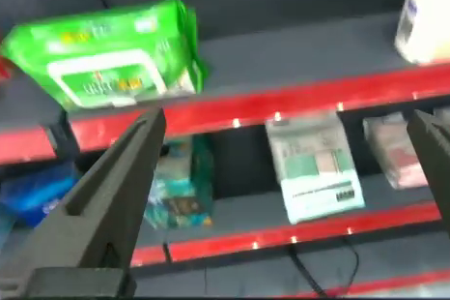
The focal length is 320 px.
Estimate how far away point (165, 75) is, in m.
0.395
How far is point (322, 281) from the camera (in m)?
1.023
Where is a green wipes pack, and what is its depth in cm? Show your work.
Pixel: (107, 52)
Opposite edges: (26, 72), (196, 43)
Span in pixels = √((196 - 26)² + (72 - 43)²) = 172 px
Actual span ≈ 21.1 cm
Depth = focal length × actual span / span in pixels = 320 × 21.1 / 172 = 39.3 cm
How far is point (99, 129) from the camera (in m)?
0.455
